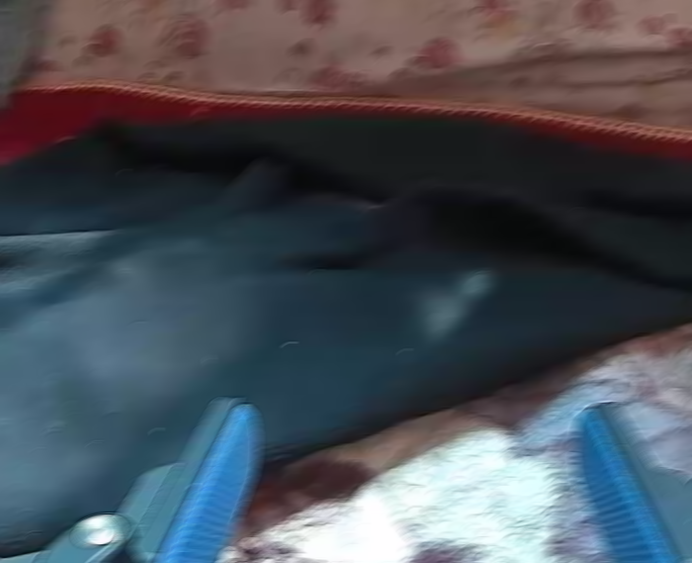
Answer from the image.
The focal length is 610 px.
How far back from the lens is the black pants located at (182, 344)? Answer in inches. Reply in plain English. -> The black pants located at (182, 344) lie at roughly 9 in from the camera.
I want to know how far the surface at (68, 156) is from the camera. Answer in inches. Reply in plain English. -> The distance from the camera to the surface at (68, 156) is 14 in.
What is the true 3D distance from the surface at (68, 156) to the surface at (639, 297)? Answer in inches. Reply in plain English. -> The distance separating the surface at (68, 156) and the surface at (639, 297) is roughly 13 in.
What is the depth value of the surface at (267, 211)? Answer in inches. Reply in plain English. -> The camera depth at the surface at (267, 211) is 12 in.
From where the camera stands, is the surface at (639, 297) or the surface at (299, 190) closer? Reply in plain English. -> Between the surface at (639, 297) and the surface at (299, 190), the one more in the foreground is the surface at (639, 297).
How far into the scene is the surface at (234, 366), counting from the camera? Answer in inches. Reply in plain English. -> The range from the camera to the surface at (234, 366) is 9 in.
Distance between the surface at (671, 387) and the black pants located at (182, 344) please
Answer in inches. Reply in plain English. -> Going straight from the surface at (671, 387) to the black pants located at (182, 344) covers 8 in.
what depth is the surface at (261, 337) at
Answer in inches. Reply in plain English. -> From where the picture was taken, the surface at (261, 337) is about 9 in away.
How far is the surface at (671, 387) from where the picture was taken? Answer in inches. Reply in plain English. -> The distance from the camera to the surface at (671, 387) is 9 in.
